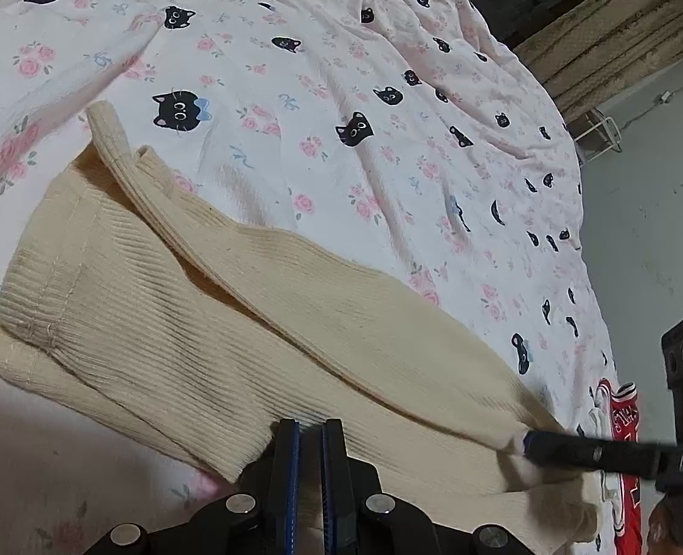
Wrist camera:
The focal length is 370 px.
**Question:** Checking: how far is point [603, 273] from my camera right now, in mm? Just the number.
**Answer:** 1421

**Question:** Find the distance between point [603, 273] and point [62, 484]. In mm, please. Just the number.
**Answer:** 1883

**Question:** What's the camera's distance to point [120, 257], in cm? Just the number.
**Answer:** 9.7

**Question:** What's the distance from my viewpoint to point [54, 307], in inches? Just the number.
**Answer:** 3.0

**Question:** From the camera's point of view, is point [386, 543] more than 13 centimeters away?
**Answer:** no

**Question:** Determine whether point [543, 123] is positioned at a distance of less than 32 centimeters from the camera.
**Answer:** no

